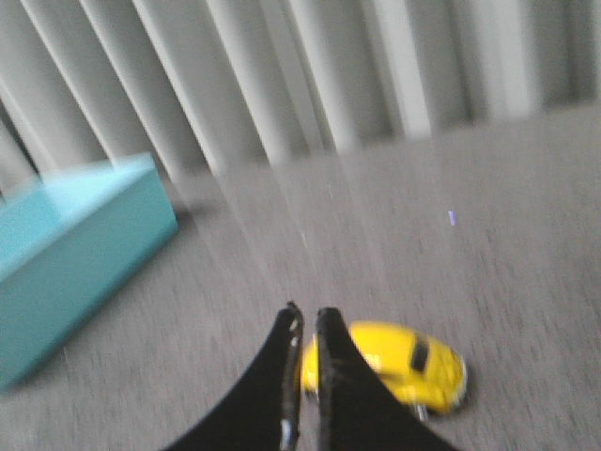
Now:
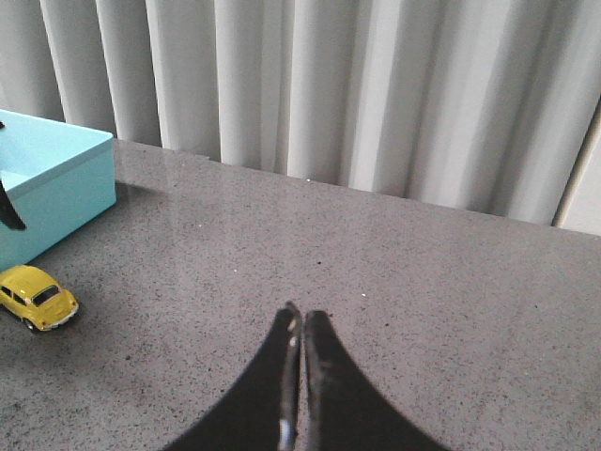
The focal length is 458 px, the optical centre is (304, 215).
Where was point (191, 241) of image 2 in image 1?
[256, 234]
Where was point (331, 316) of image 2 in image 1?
[423, 256]
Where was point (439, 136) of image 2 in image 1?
[487, 42]
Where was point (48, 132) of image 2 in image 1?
[96, 176]
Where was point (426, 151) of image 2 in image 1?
[478, 65]
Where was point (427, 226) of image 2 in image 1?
[506, 140]
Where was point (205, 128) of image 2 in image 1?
[243, 132]
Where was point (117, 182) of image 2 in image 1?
[177, 210]
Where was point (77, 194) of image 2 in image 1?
[135, 222]
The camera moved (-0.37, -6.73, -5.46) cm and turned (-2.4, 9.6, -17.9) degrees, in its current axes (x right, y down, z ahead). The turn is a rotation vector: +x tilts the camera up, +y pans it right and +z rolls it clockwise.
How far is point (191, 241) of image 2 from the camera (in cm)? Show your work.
Same point in image 1: (256, 234)
Lens distortion: small
Without the rotation = (256, 234) rotated by (2.4, -9.6, 17.9) degrees = (177, 187)
Parallax in y = 187 - 241 = -54 px
Pixels from centre = 187 - 215 = -28 px
Depth = (focal length × move down - pixels from centre × move ahead) / parallax = (458 × (-6.73) - (-28) × (-5.46)) / (-54) = (-3082.34 - 152.88) / (-54) = -3235.22 / (-54) = 59.9 cm
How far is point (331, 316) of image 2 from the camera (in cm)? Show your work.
Same point in image 1: (423, 256)
Lens distortion: small
Without the rotation = (423, 256) rotated by (2.4, -9.6, 17.9) degrees = (330, 258)
Parallax in y = 258 - 316 = -58 px
Pixels from centre = 258 - 215 = 43 px
Depth = (focal length × move down - pixels from centre × move ahead) / parallax = (458 × (-6.73) - 43 × (-5.46)) / (-58) = (-3082.34 - (-234.78)) / (-58) = -2847.56 / (-58) = 49.1 cm
